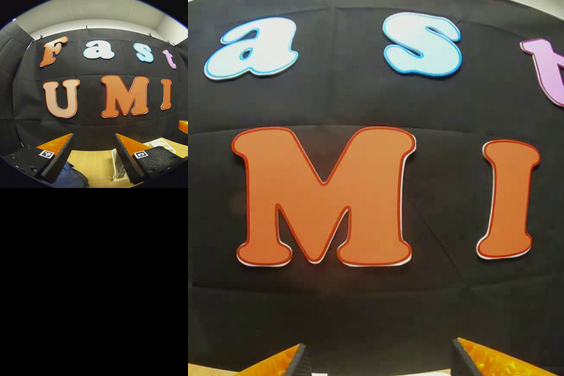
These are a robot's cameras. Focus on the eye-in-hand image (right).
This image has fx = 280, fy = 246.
Query: For this image, determine the depth of the spot at <196, 354>. (Unit: mm) Roughly is fine.
Result: 509
Query: From the camera, how far is the spot at <218, 228>, in mm? Roughly is fine.
Result: 509
Query: Measure the spot at <196, 354> to the spot at <504, 42>, straight line. (Unit: mm) Roughly is fine.
Result: 1342
Query: distance camera the spot at <427, 95>
(Unit: mm) Roughly is fine.
Result: 579
Query: is the spot at <412, 136> nearer to camera compared to the spot at <504, 42>
(yes/no)
Result: Yes
Query: Estimate how far the spot at <427, 95> lies from the spot at <218, 228> in the physical scene. (Unit: mm) Roughly is fine.
Result: 553
Query: depth of the spot at <363, 49>
(Unit: mm) Roughly is fine.
Result: 582
Query: How long would a straight line from the spot at <471, 116> to the spot at <412, 136> be, in mm? Roughly is fine.
Result: 161
